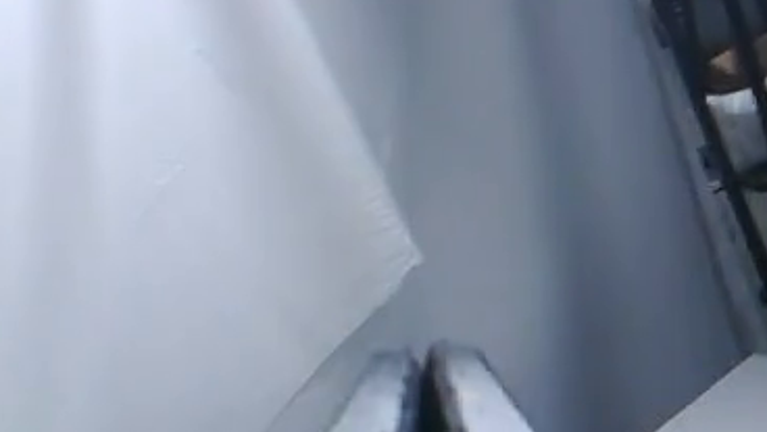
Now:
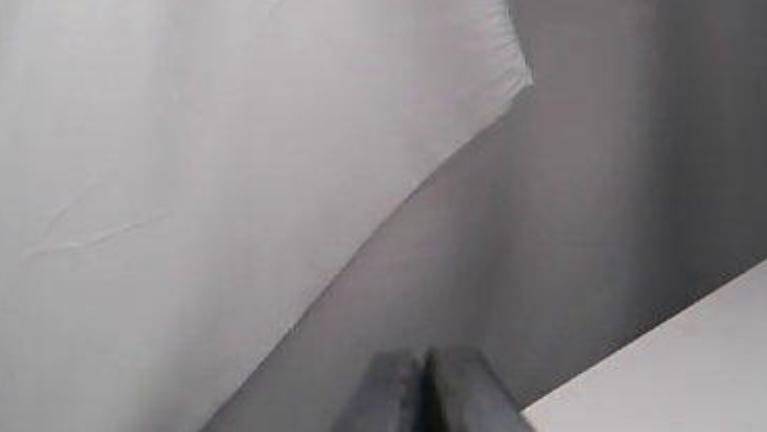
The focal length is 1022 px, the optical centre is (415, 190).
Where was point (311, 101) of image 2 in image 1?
[194, 299]
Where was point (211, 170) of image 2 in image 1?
[89, 383]
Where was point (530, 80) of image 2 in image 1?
[419, 260]
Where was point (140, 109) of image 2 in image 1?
[9, 326]
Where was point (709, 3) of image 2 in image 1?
[585, 168]
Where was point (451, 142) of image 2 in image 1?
[343, 328]
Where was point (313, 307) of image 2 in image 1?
out of view
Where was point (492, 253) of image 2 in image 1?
out of view
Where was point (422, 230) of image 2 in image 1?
[320, 423]
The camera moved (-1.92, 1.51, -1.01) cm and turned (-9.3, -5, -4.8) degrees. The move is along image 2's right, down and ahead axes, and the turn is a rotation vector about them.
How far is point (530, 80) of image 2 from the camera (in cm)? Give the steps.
Match in image 1: (419, 260)
Lens distortion: small
With the camera's turn undone = (419, 260) rotated by (9.3, 5, 4.8) degrees = (510, 98)
Disparity in x = 510 - 530 = -20 px
Pixels from centre = 510 - 415 = 95 px
Depth = (focal length * move right - pixels from centre * move ahead) / disparity = (1022 * (-1.92) - 95 * (-1.01)) / (-20) = (-1962.24 - (-95.95)) / (-20) = -1866.29 / (-20) = 93.3 cm
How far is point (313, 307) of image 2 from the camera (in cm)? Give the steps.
Match in image 1: out of view, so can't triangulate
Depth by eye: about 88.5 cm
